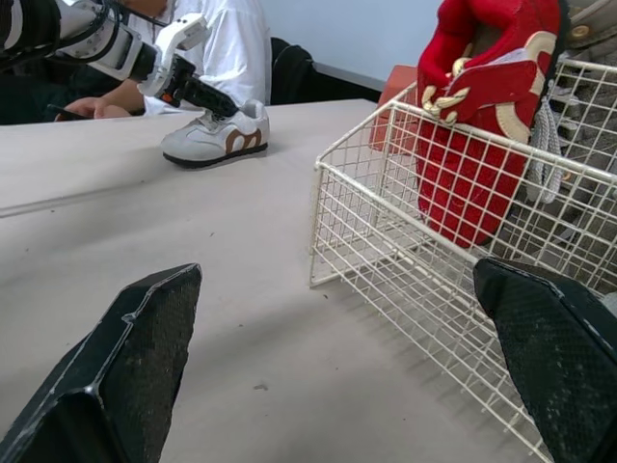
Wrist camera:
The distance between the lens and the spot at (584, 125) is 238 millimetres.
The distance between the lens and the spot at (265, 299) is 287 millimetres.
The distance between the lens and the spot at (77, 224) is 349 millimetres.
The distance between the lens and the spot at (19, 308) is 259 millimetres.
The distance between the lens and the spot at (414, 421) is 215 millimetres.
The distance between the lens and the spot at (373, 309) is 288 millimetres.
